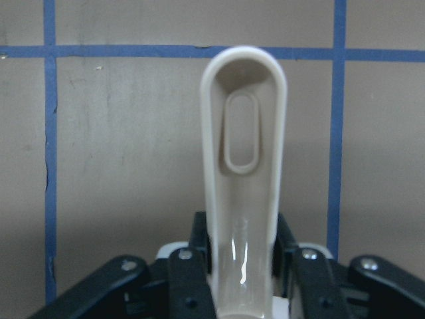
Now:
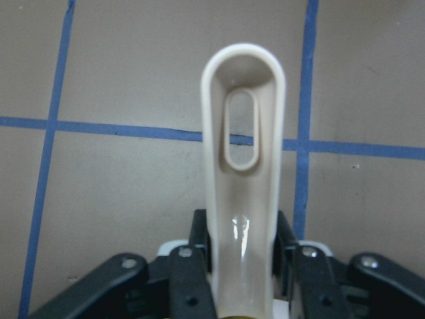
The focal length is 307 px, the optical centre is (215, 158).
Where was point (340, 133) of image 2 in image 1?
[86, 36]
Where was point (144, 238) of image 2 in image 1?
out of view
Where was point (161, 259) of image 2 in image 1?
on the gripper
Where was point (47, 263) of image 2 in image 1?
out of view
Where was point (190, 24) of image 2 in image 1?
out of view
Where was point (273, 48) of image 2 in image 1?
out of view
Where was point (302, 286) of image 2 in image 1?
on the gripper
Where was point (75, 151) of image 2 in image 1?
out of view
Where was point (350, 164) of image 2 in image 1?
[95, 66]
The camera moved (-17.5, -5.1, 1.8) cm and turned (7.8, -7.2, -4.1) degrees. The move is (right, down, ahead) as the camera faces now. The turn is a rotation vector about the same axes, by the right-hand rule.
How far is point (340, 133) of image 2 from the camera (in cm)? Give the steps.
Same point in image 1: (86, 36)
Lens distortion: small
With the camera's turn undone = (86, 36) rotated by (-7.8, 7.2, 4.1) degrees = (141, 79)
Disparity in x = 141 - 340 = -199 px
Pixels from centre = 141 - 215 = -74 px
Depth = (focal length × move right - pixels from centre × move ahead) / disparity = (307 × (-17.5) - (-74) × 1.8) / (-199) = (-5372.5 - (-133.2)) / (-199) = -5239.3 / (-199) = 26.3 cm
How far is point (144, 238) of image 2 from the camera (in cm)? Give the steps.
Same point in image 1: out of view, so can't triangulate
Depth ≈ 27.5 cm
